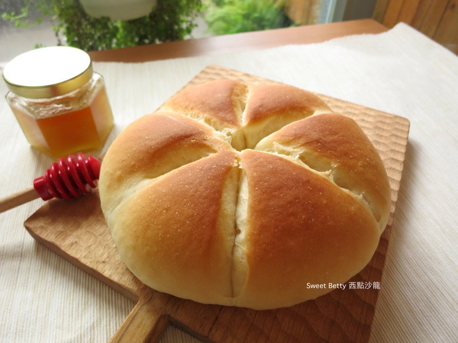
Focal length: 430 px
What distance separates point (x=415, y=238) from the round bread loaf at (x=243, y=196)?
[A] 9 cm
[B] 3 cm
[C] 16 cm
[D] 5 cm
[C] 16 cm
What's the length of the vector from point (x=214, y=223) to point (x=176, y=250)? Roughly is fine.
3 cm
How far back from the lens is the round bread loaf at (x=243, y=196)?
[A] 46 cm
[B] 29 cm
[B] 29 cm
Which is nearer in depth, point (x=176, y=250) or point (x=401, y=206)?
[A] point (x=176, y=250)
[B] point (x=401, y=206)
[A] point (x=176, y=250)
